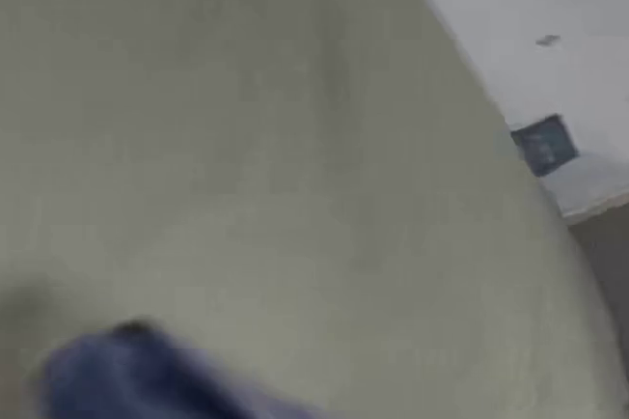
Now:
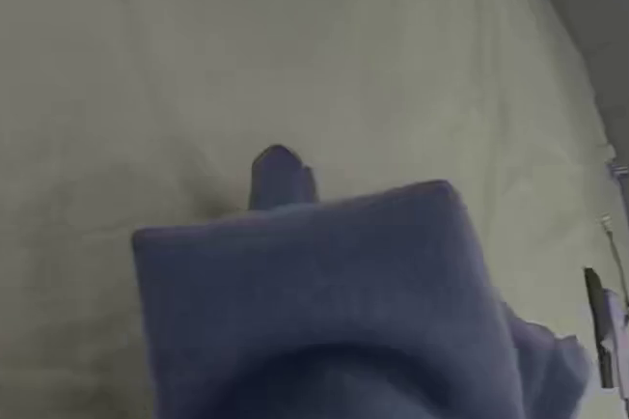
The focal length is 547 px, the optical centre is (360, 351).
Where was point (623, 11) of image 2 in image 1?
out of view
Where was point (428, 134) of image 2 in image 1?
[497, 412]
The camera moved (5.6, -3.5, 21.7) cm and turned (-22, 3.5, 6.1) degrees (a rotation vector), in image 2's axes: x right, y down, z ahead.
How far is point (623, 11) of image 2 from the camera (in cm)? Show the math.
Match in image 1: out of view, so can't triangulate
Estimated depth ≈ 95.4 cm
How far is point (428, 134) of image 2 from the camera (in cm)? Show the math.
Match in image 1: (497, 412)
Lens distortion: too large to triangulate
Estimated depth ≈ 26.0 cm
